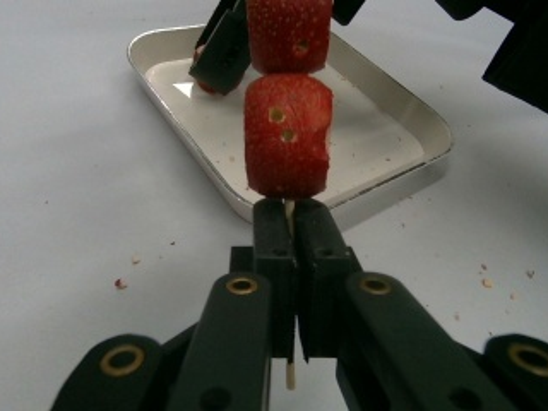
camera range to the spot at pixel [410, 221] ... 19.1 centimetres
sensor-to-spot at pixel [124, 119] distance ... 18.6 centimetres
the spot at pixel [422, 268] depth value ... 17.3 centimetres
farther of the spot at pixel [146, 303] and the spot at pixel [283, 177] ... The spot at pixel [146, 303]
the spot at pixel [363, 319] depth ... 6.2 centimetres
